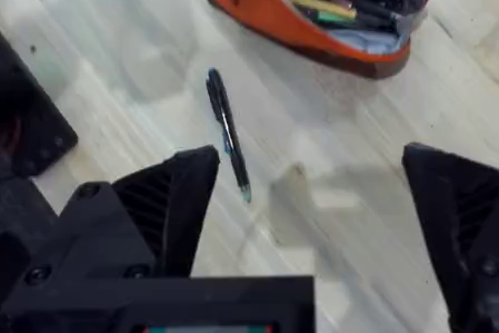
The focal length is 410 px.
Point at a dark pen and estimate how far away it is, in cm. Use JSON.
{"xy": [216, 84], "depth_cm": 43.1}
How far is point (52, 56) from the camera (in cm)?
46.0
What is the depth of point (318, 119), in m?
0.426
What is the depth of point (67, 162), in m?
0.450
